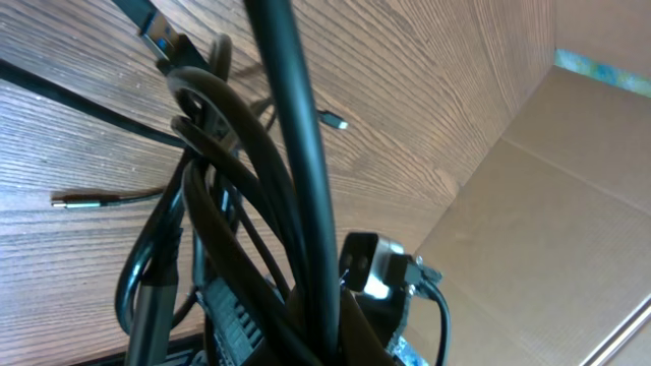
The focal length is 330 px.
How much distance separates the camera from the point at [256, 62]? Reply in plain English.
The depth of the point at [256, 62] is 0.284 metres.
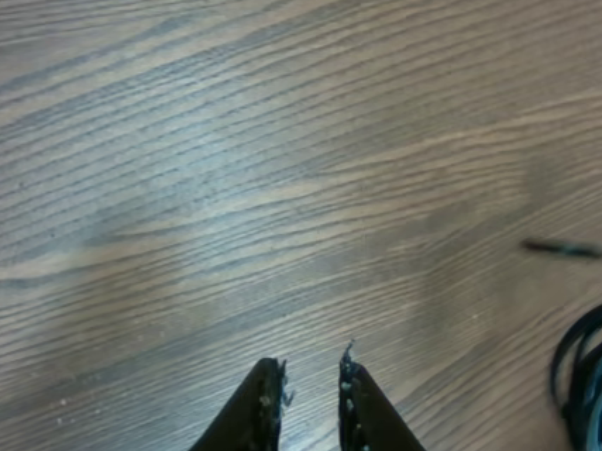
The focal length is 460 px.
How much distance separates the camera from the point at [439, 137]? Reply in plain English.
The depth of the point at [439, 137] is 0.343 metres.
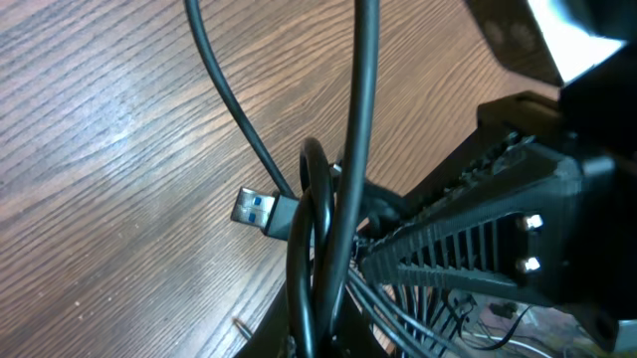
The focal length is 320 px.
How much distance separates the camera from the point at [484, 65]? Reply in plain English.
The depth of the point at [484, 65] is 0.504 metres.
